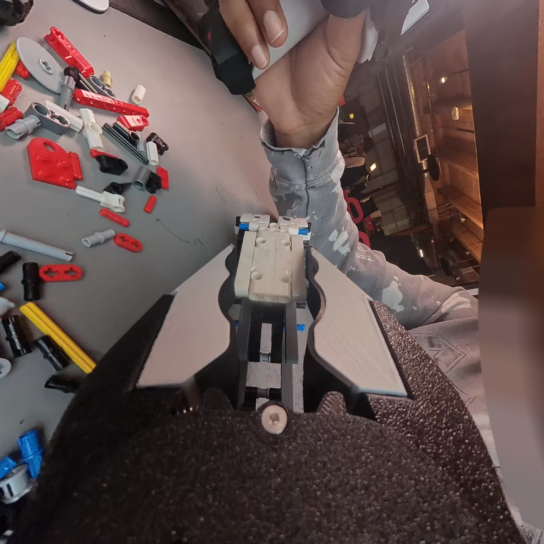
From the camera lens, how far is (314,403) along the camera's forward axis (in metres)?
0.224

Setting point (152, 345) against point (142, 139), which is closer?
point (152, 345)

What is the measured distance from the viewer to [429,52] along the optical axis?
13.470 ft

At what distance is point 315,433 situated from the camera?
4.9 cm

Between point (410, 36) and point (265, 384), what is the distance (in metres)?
0.307

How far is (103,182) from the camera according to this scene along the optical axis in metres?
0.140

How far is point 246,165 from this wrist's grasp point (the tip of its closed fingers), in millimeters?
239

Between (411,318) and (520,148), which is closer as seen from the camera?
(411,318)

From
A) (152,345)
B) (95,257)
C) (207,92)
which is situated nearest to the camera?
(152,345)

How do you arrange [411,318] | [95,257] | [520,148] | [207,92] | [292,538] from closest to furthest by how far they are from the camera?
[292,538]
[95,257]
[207,92]
[411,318]
[520,148]

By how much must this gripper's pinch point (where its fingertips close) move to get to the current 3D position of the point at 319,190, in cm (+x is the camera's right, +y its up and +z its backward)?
(5.6, 8.1, -11.5)

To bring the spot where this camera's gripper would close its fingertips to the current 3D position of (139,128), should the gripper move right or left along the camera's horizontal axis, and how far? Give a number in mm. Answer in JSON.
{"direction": "left", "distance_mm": 100}

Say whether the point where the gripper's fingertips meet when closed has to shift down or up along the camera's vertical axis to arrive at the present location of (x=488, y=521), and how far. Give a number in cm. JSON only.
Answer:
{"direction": "down", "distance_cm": 6.0}

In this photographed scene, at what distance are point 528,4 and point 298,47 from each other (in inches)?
166.98

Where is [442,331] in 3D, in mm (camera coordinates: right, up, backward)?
(261, -90, -349)

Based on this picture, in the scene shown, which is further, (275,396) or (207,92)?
(207,92)

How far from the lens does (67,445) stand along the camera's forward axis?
5.0cm

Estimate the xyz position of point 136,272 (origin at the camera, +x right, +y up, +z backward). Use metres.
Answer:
(-0.085, 0.000, -0.144)

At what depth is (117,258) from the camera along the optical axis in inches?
5.33

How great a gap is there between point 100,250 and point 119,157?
0.072 m

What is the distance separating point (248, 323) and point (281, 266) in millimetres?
38

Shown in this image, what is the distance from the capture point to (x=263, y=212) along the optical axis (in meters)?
0.343

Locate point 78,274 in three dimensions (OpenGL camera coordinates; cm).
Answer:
(-9.5, -0.1, -11.2)

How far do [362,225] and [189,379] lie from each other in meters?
4.947

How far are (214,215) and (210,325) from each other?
0.175 m

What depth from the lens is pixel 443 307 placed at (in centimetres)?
35.8

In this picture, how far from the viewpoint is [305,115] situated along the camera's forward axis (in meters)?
0.203
